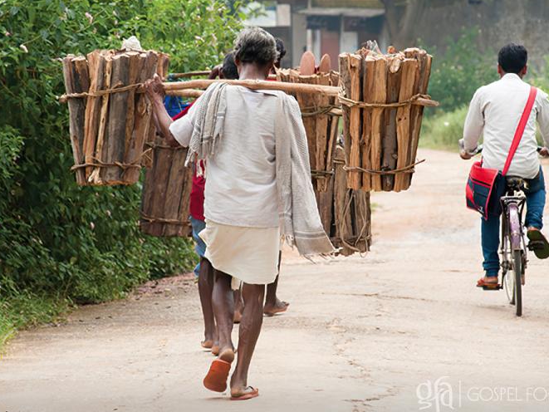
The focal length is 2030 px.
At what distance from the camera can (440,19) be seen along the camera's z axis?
198ft

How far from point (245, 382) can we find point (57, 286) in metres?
6.71

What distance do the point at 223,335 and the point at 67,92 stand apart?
2.45 metres

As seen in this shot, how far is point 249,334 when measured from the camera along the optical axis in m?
9.93

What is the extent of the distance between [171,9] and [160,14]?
23 centimetres

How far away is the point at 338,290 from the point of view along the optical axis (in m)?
17.7

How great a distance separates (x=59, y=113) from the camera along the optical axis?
15.2 meters

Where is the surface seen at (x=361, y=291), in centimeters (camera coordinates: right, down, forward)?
(75, 73, 1753)

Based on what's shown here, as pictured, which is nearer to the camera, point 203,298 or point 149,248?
point 203,298

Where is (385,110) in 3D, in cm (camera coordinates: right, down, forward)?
(62, -54, 1140)

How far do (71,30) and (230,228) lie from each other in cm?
557

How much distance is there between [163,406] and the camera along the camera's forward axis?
31.2ft

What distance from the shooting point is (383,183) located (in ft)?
38.2

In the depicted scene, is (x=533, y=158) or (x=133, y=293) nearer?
(x=533, y=158)

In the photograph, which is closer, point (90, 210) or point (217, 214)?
point (217, 214)

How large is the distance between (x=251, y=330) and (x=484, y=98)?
230 inches

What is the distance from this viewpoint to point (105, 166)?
38.9ft

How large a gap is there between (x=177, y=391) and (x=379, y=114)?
7.12 feet

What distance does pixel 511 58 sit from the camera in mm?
15447

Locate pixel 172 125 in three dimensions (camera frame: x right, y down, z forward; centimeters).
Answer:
(-52, -42, 1044)

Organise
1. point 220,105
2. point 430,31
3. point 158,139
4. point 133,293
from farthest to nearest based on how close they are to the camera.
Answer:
point 430,31 > point 133,293 > point 158,139 > point 220,105

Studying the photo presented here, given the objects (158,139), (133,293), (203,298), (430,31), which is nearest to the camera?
(203,298)

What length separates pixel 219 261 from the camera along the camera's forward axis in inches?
402
